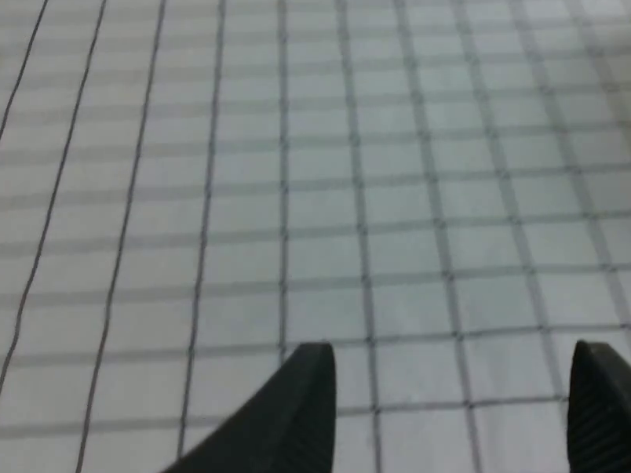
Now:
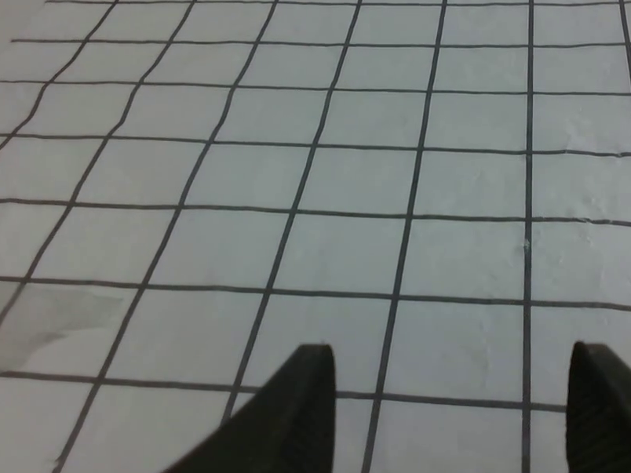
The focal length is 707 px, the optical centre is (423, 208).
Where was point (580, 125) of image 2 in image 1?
[403, 313]
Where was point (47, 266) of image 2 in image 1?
out of view
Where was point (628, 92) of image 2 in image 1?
[440, 275]
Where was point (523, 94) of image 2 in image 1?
[356, 283]
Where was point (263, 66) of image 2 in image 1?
[128, 271]
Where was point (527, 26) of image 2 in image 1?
[358, 203]
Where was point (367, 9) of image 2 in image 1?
[217, 192]
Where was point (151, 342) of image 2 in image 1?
out of view
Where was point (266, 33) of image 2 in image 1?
[126, 229]
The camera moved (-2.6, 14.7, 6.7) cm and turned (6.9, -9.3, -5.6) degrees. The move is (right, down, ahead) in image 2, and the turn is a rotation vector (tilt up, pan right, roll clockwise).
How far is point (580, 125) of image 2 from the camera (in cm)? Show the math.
Match in image 1: (403, 313)
Lens distortion: small
Corrected for the turn = (403, 313) rotated by (-6.9, 9.3, 5.6) degrees = (504, 406)
Disparity in y = 406 − 125 = 281 px
Pixels from centre = 406 − 208 = 198 px
Depth = (focal length × move down − pixels from centre × move ahead) ÷ disparity = (707 × 14.7 − 198 × 6.7) ÷ 281 = (10392.9 − 1326.6) ÷ 281 = 9066.3 ÷ 281 = 32.3 cm
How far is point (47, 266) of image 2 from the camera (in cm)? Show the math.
Match in image 1: out of view, so can't triangulate
Depth ≈ 28.1 cm
